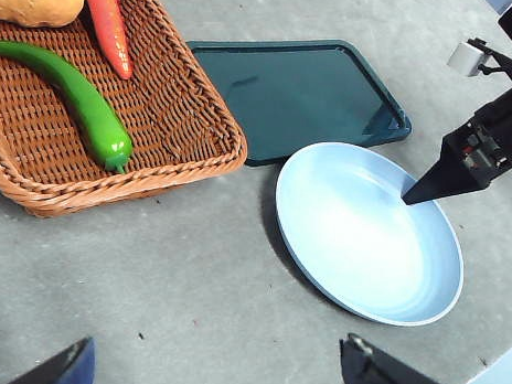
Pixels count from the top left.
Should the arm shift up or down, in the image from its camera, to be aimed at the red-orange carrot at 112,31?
Up.
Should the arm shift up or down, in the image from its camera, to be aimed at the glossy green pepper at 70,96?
Up.
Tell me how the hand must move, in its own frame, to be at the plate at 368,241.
14.2 centimeters to the right / 8.8 centimeters down / 34.1 centimeters forward.
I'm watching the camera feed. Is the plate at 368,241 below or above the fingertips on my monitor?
Above.
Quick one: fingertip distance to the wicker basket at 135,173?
22.5 centimeters.
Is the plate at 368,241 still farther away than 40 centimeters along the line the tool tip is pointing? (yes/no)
No.
